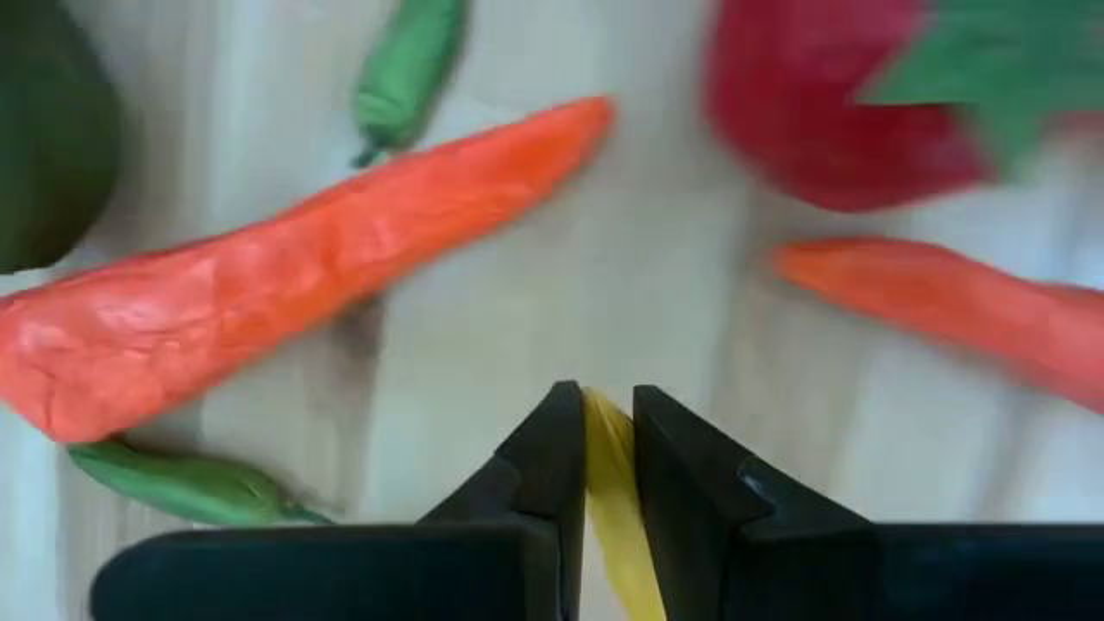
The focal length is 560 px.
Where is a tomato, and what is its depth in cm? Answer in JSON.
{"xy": [859, 157], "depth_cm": 9.6}
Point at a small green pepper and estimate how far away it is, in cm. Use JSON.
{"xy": [204, 490], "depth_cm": 13.9}
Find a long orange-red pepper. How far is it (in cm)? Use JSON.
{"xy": [128, 335], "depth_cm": 11.3}
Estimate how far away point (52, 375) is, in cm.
11.1
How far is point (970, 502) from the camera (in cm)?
16.5
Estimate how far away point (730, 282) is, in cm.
14.9
